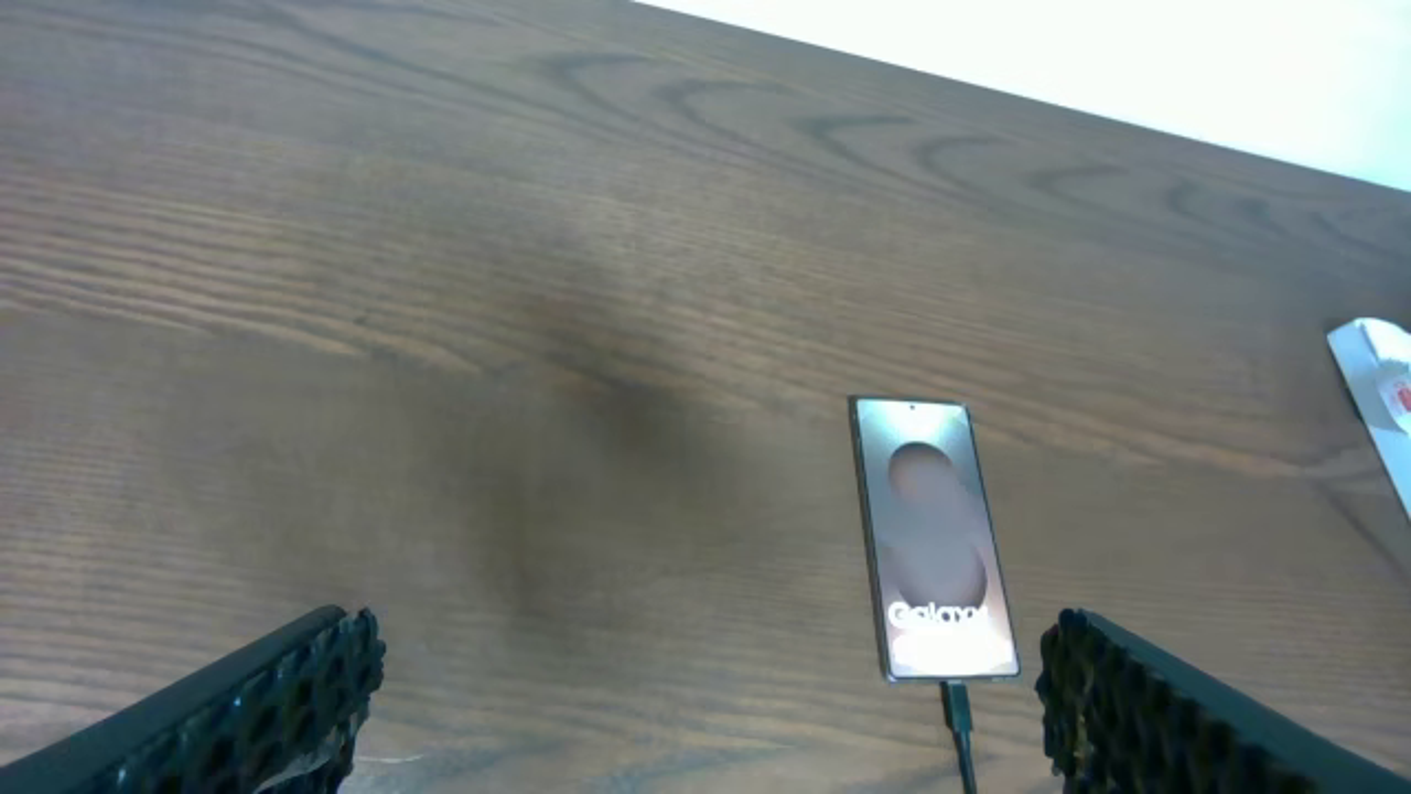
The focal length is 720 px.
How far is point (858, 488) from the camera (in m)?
0.41
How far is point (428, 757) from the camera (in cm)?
30.7
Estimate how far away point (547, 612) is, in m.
0.34
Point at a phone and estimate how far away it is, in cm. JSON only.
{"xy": [933, 552], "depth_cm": 40.1}
